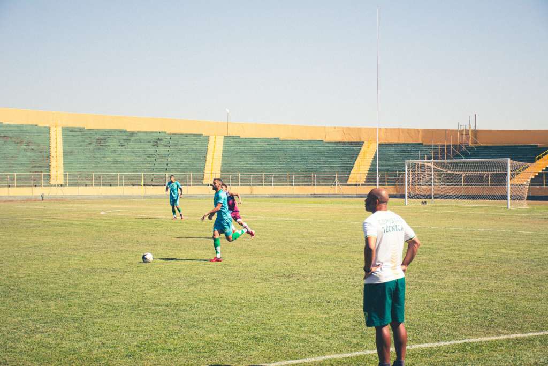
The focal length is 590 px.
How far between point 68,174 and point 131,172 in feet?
19.7

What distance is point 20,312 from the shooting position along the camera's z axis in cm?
818

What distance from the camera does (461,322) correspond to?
754 centimetres

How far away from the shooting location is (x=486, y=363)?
233 inches

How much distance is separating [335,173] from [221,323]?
2197 inches

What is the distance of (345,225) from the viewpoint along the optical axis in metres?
22.7

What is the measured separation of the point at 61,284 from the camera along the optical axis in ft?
33.8

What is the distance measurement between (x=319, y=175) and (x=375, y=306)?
57266 millimetres

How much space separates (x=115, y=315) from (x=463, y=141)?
6796cm

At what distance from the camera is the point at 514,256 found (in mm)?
13609

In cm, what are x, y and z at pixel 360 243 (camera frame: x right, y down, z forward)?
(243, 168, 1666)

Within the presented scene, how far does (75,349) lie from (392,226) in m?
3.67

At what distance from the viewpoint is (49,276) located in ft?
36.5

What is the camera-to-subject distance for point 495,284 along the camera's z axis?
33.3 feet

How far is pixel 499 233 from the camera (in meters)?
19.5

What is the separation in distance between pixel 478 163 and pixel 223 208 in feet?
160

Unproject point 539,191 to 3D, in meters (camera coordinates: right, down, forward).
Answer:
(23.35, 0.75, 52.16)

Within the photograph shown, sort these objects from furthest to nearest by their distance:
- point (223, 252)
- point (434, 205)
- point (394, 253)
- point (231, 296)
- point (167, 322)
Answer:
point (434, 205), point (223, 252), point (231, 296), point (167, 322), point (394, 253)

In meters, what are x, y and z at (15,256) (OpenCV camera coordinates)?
(-5.98, 1.71, 13.75)

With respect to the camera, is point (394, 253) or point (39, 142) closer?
point (394, 253)

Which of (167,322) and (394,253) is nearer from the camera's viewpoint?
(394,253)

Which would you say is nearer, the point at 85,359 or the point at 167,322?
the point at 85,359

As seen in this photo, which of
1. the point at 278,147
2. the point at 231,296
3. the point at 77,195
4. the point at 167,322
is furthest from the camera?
the point at 278,147
